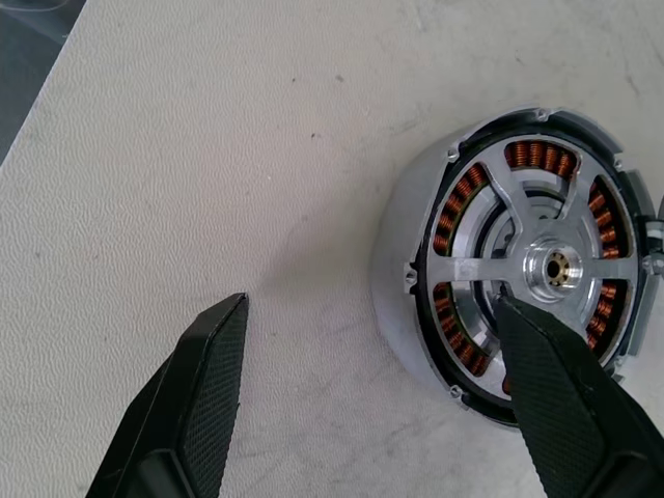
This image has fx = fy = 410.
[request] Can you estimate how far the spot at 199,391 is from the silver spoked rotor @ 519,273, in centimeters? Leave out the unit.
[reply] 8.4
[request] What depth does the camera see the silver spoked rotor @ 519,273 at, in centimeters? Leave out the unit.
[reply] 10.8
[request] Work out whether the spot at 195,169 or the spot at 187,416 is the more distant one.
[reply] spot at 195,169
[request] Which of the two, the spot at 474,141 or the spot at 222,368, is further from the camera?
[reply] spot at 474,141
